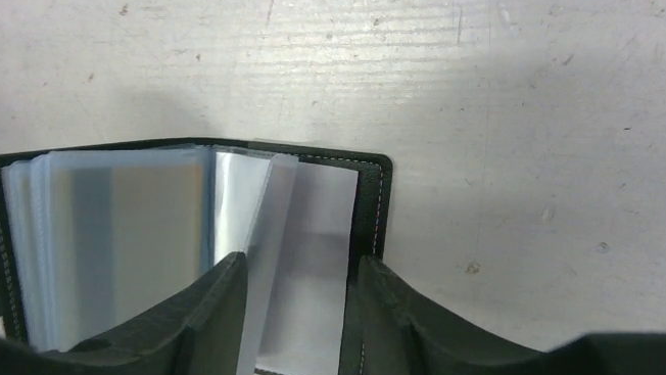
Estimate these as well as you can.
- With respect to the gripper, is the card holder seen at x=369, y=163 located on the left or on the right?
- Hmm, right.
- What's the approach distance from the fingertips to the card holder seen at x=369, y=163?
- Around 3.8 cm forward.
